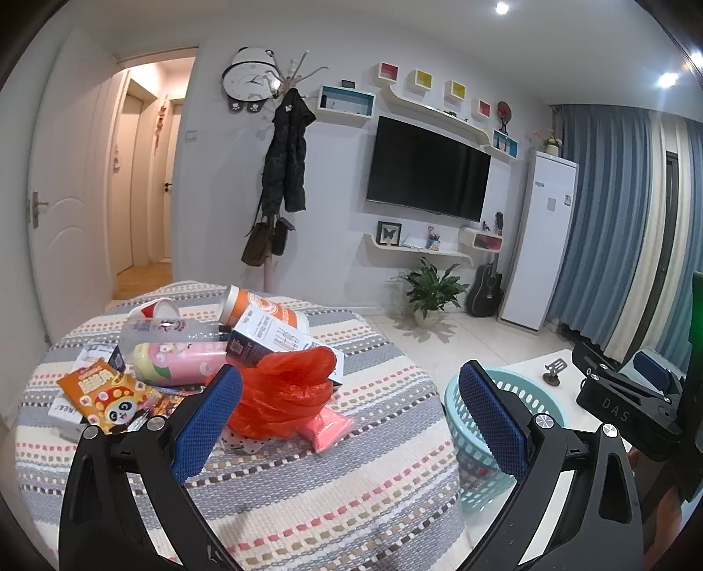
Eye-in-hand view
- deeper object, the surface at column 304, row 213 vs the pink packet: The surface at column 304, row 213.
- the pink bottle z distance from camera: 0.244 meters.
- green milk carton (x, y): Not visible.
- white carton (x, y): column 273, row 340
